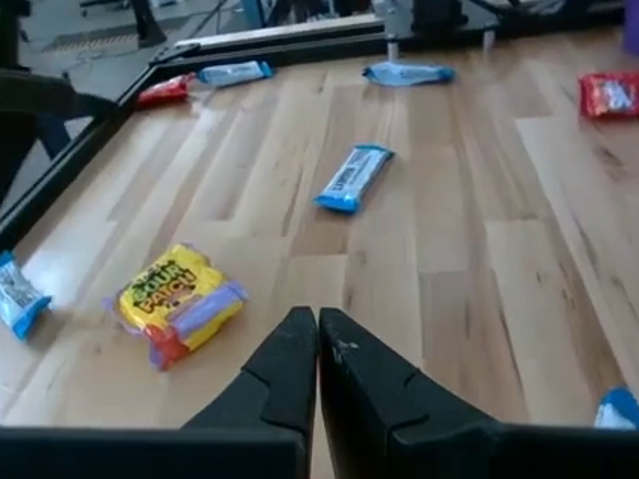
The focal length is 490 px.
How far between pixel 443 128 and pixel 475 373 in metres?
0.260

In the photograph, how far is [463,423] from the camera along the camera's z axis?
6.0 cm

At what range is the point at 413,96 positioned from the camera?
50.7cm

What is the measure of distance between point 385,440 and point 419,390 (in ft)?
0.034

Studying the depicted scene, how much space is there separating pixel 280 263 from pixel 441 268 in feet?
0.335

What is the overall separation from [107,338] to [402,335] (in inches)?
6.95

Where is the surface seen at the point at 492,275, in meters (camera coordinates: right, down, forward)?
(0.099, 0.021, 0.296)

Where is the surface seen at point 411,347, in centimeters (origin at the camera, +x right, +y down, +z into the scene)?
(4.7, 5.6, 26.2)

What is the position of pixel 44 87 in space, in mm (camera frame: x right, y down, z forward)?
(-152, -85, 260)

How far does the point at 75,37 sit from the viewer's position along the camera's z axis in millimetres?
4507

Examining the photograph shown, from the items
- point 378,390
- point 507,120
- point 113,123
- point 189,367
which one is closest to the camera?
point 378,390

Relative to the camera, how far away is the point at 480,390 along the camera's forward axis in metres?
0.237

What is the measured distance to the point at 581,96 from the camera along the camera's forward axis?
44.5cm

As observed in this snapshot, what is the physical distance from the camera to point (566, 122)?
0.426m

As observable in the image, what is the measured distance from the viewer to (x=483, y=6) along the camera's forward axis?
23.89 inches

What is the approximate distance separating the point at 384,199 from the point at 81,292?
0.227 meters

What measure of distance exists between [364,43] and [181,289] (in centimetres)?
44.1

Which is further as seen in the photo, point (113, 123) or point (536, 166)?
point (113, 123)

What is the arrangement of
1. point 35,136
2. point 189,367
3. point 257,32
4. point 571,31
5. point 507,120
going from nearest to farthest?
point 189,367 < point 35,136 < point 507,120 < point 571,31 < point 257,32

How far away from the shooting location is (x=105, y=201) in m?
0.424

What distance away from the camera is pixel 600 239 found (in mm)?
309

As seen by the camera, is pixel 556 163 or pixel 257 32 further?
pixel 257 32

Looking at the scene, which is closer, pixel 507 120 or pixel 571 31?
pixel 507 120
